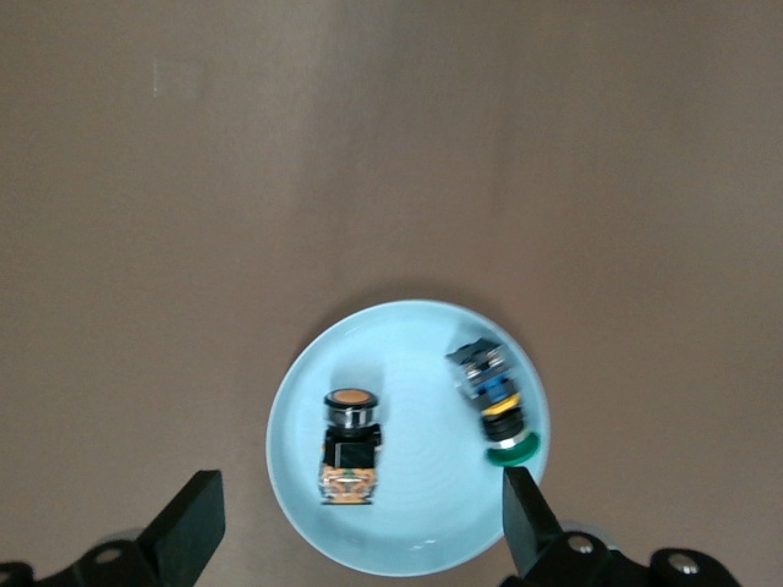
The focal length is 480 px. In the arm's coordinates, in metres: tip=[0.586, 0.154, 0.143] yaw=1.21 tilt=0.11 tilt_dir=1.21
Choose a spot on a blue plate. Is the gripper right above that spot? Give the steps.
Blue plate: pixel (433, 516)
Going straight down, the gripper lands at: (355, 372)
Offset right in the picture ≈ 0.052 m
Offset up in the picture ≈ -0.107 m
Picture right, in the arm's axes = (cos(yaw), sin(yaw)) = (cos(1.21), sin(1.21)) = (0.353, 0.936)
Picture up, in the arm's axes = (-sin(yaw), cos(yaw)) = (-0.936, 0.353)
Move = offset right · picture right + offset up · picture up = 0.052 · (0.353, 0.936) + (-0.107) · (-0.936, 0.353) = (0.119, 0.011) m
Target = tip + move = (0.586, 0.154) + (0.119, 0.011) = (0.705, 0.165) m
Distance to move = √(0.119² + 0.011²) = 0.120 m
Lined up (within 0.02 m)? 0.120 ≥ 0.02, so no
